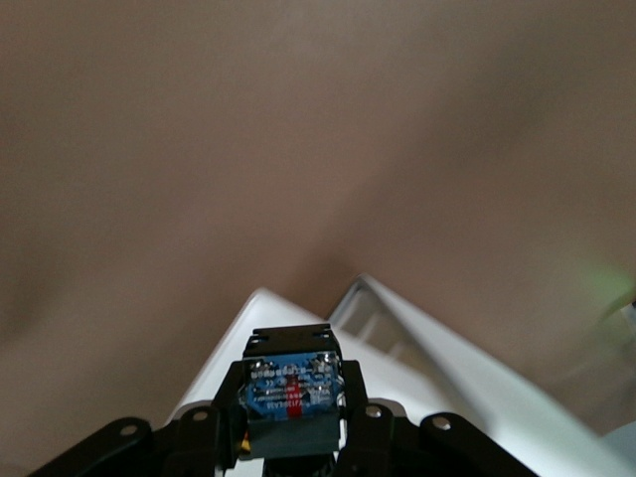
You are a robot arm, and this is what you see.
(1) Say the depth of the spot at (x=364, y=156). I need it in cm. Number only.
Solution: 45.2
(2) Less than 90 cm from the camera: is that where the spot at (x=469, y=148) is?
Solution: Yep.
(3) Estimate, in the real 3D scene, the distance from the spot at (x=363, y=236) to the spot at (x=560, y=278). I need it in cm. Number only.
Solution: 30.6
